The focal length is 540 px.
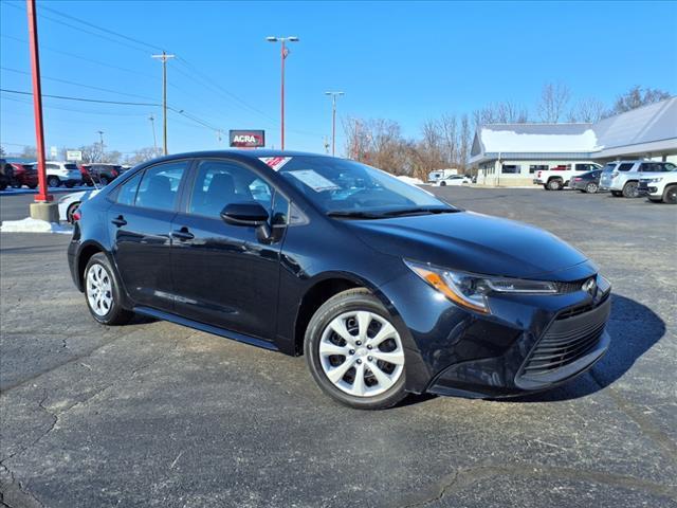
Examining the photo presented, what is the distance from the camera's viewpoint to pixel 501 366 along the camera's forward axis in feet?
9.36

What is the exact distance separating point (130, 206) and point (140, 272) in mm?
629

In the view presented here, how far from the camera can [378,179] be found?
4.54 m

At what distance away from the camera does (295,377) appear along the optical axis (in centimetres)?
378

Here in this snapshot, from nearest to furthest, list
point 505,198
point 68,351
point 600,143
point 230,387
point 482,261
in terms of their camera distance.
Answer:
1. point 482,261
2. point 230,387
3. point 68,351
4. point 505,198
5. point 600,143

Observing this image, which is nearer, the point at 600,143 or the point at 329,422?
the point at 329,422

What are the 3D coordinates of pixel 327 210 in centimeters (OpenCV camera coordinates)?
(-7, -29, 353)

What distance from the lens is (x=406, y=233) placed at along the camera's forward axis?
3.23 metres

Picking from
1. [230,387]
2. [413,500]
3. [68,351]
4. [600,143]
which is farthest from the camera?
[600,143]

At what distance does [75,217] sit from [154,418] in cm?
290

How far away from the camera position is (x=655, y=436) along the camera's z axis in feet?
9.66

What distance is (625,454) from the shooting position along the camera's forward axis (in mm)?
2768

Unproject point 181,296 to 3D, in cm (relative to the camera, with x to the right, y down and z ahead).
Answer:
(-121, 33, 413)

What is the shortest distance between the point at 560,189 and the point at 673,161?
26.4ft

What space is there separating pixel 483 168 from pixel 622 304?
210 ft

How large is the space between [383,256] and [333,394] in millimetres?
909

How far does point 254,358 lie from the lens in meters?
4.17

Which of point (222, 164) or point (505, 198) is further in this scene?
point (505, 198)

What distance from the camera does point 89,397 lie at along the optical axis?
350 centimetres

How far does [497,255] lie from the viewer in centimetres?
306

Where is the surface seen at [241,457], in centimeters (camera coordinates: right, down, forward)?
(-50, 105, 278)

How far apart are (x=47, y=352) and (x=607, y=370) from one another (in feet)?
14.1

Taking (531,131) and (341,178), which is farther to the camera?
(531,131)
